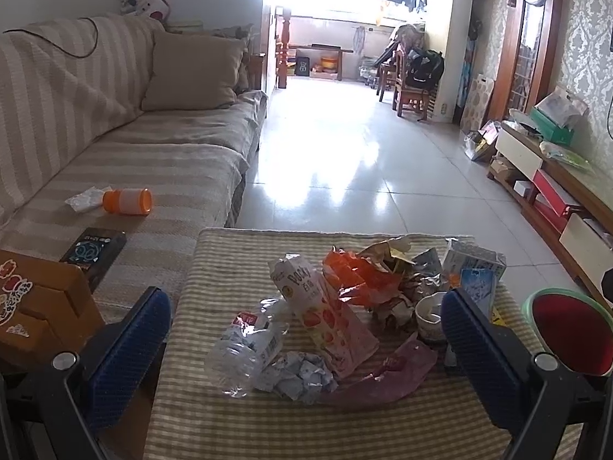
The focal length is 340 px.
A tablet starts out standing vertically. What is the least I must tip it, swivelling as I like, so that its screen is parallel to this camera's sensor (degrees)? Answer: ~35°
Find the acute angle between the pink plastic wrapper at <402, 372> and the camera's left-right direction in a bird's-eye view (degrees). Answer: ~31°
